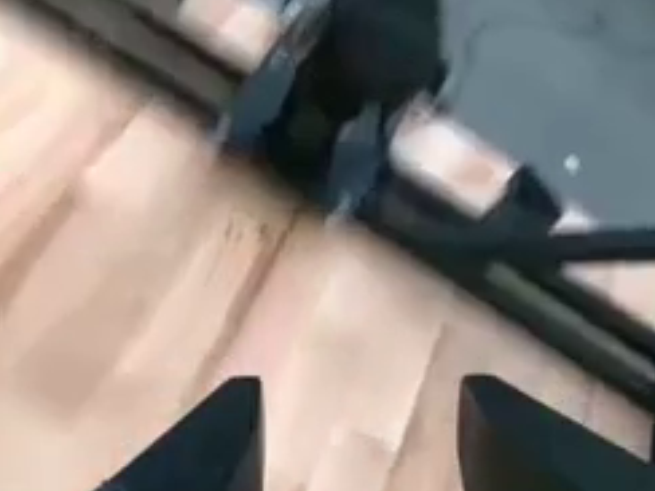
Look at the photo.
Estimate how far from the lens pixel (x=296, y=218) is. Use cm. Number only.

66.9

Pixel (x=387, y=328) and pixel (x=20, y=240): which one is nearer to the camera?

pixel (x=20, y=240)

Check which of pixel (x=97, y=449) and pixel (x=92, y=224) is farther from the camera.

pixel (x=92, y=224)

For my depth test, please say which of pixel (x=264, y=73) and pixel (x=248, y=360) is the farther object.

pixel (x=264, y=73)

